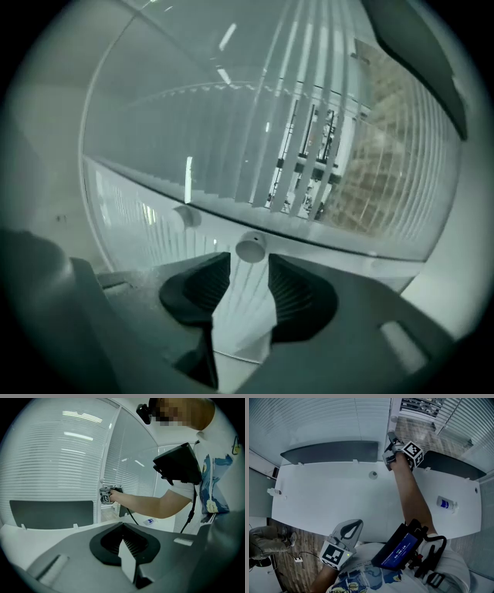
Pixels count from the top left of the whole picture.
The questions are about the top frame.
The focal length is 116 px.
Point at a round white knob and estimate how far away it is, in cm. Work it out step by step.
Location: (251, 248)
Edges: (235, 248), (266, 248)
Size in pixels = 266 − 235 = 31 px
Actual size ≈ 2.9 cm
Depth = focal length × actual size / size in pixels = 116 × 2.9 / 31 = 10.9 cm
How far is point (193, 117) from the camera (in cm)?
13.1
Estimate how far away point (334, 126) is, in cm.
9.6
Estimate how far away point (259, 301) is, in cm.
19.8
